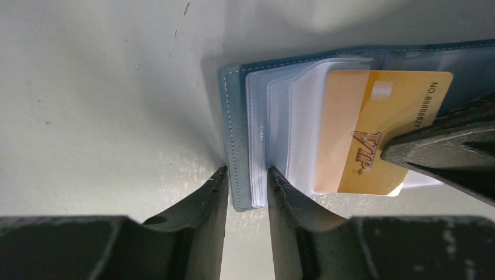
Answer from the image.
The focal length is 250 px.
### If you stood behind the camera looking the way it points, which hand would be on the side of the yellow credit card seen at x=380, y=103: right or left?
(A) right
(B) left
(A) right

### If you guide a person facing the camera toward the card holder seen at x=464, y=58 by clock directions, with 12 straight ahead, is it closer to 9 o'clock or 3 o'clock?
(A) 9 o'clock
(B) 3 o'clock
(A) 9 o'clock

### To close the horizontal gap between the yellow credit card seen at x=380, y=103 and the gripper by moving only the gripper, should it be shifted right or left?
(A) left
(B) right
(B) right

